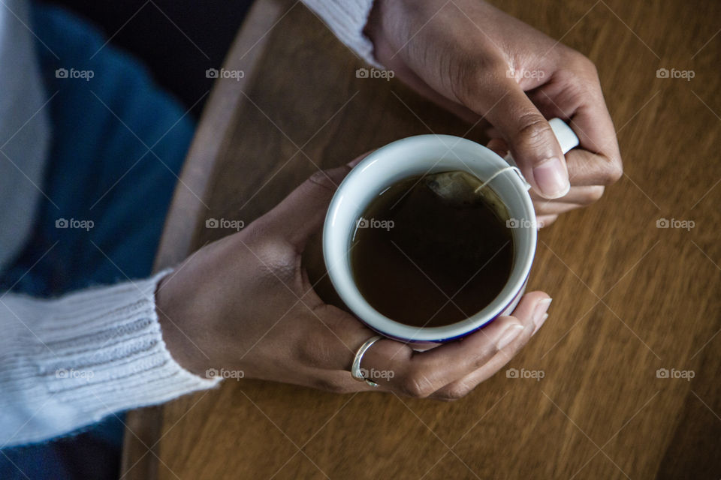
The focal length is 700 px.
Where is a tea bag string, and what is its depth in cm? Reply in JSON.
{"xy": [498, 174], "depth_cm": 28.4}
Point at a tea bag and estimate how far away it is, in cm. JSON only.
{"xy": [466, 190], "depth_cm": 30.6}
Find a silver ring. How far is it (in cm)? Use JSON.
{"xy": [360, 357], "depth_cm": 31.4}
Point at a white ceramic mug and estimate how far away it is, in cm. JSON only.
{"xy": [429, 163], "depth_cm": 30.4}
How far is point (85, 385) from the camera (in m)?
0.36
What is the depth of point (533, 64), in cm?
35.8
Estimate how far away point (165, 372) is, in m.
0.36
